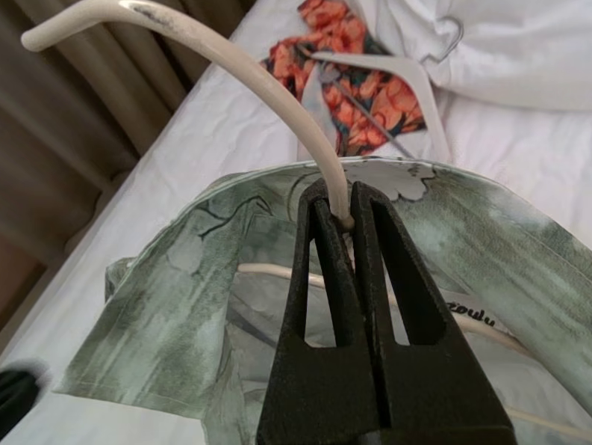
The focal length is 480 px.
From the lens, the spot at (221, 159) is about 100.3 cm away.
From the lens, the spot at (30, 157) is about 170.2 cm away.
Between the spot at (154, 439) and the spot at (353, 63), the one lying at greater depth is the spot at (353, 63).
